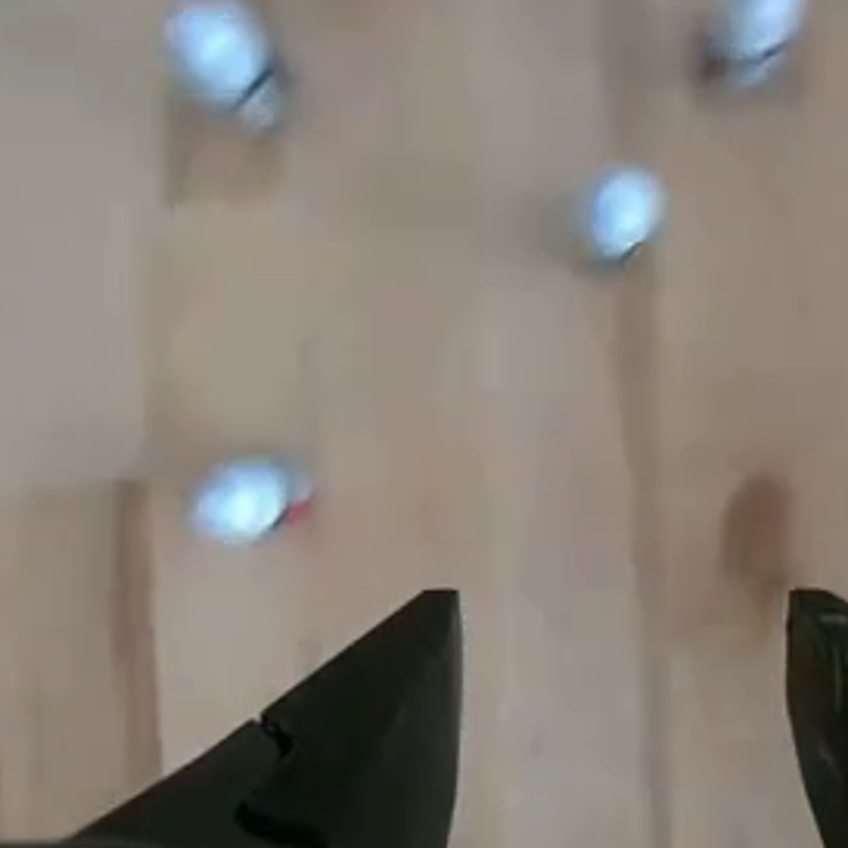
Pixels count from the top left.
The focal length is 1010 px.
(1) From the camera's view, to catch the white-capped bottle at (256,495) before it topples sideways into the white cap at (629,200), put the support on its left or right side?
Solution: right
(2) If a scanner read the photo column by column starting from the left, which would it reach first: the white cap at (629,200) or the white-capped bottle at (256,495)?
Solution: the white-capped bottle
(3) If pixel rows were numbered from the bottom of the photo upward, which of the white cap at (629,200) or the white-capped bottle at (256,495) would sit on a higher-numbered row?
Solution: the white cap
